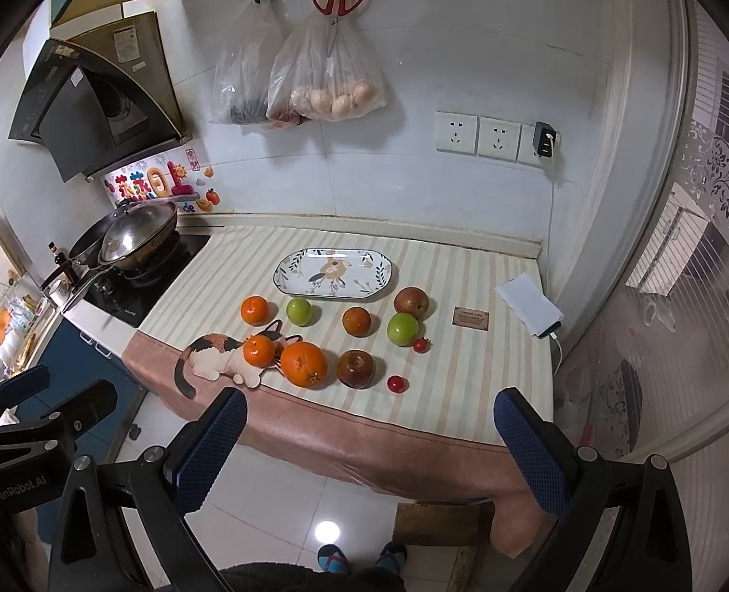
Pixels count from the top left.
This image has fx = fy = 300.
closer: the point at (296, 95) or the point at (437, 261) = the point at (296, 95)
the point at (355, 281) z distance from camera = 26.5 inches
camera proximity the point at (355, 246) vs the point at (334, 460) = the point at (334, 460)
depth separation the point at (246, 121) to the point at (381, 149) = 3.8 inches
